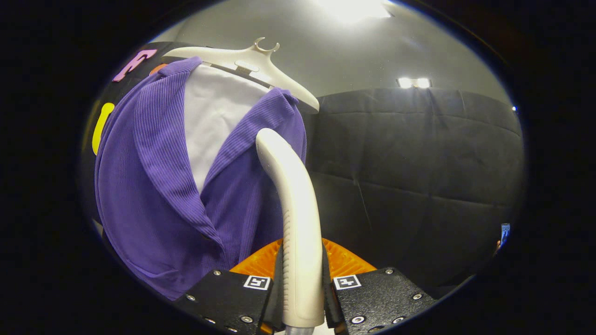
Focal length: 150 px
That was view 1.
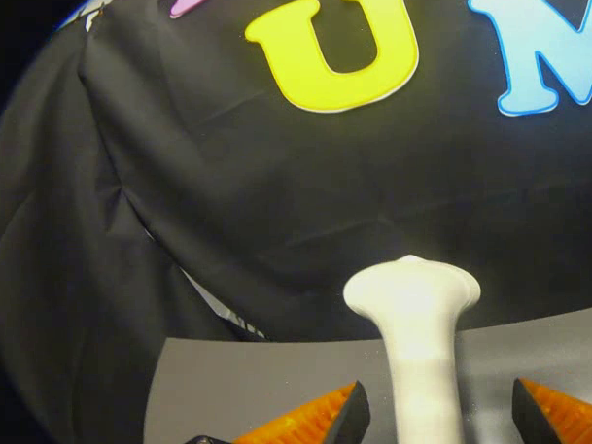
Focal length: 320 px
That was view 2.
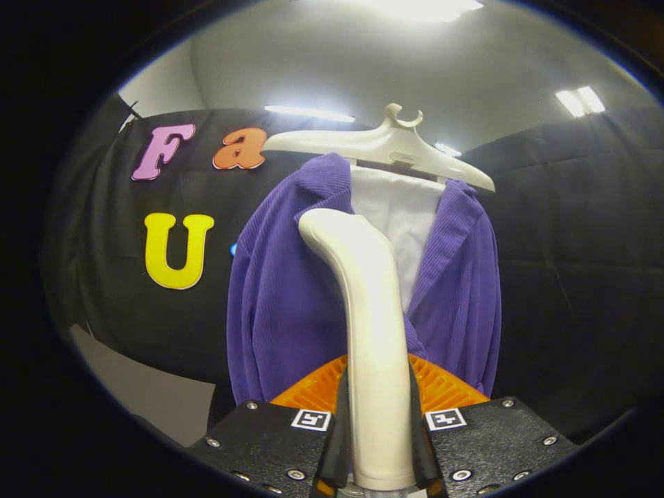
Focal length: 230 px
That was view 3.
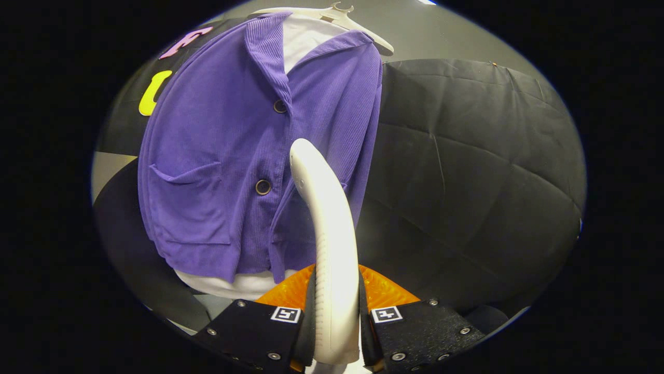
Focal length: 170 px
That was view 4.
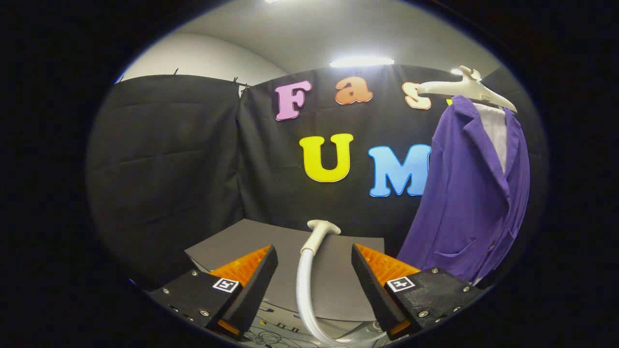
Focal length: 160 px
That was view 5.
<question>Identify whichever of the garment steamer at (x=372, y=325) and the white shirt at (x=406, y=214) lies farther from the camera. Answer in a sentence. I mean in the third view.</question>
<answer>Comparing the garment steamer at (x=372, y=325) with the white shirt at (x=406, y=214), the object at greater depth is the white shirt.</answer>
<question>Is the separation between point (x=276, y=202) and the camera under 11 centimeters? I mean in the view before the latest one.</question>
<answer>no</answer>
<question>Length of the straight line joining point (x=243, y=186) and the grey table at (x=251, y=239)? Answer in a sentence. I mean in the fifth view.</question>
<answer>The Euclidean distance from point (x=243, y=186) to the grey table at (x=251, y=239) measures 70.7 centimeters.</answer>
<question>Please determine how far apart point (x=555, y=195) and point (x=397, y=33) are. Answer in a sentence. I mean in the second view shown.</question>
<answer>The straight-line distance between point (x=555, y=195) and point (x=397, y=33) is 47.3 centimeters.</answer>
